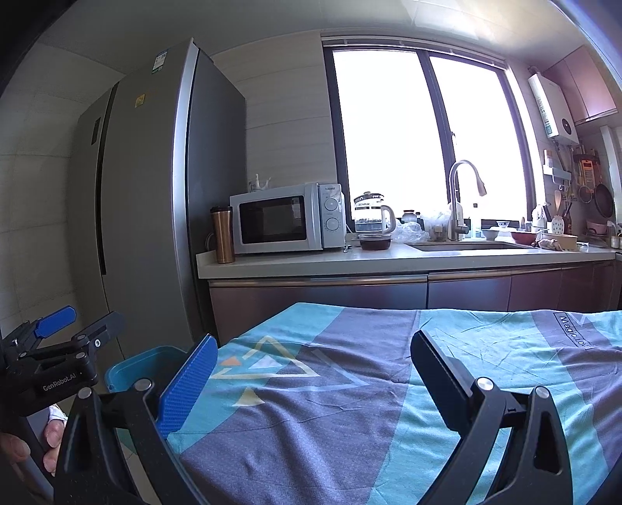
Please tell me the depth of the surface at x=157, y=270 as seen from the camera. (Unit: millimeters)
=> 694 mm
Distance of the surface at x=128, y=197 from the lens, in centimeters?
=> 66.6 cm
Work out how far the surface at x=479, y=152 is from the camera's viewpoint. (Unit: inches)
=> 45.6 in
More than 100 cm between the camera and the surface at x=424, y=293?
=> No
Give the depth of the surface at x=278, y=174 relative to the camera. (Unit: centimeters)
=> 123.8 cm
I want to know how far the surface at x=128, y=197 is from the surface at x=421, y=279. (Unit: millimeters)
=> 1062 mm
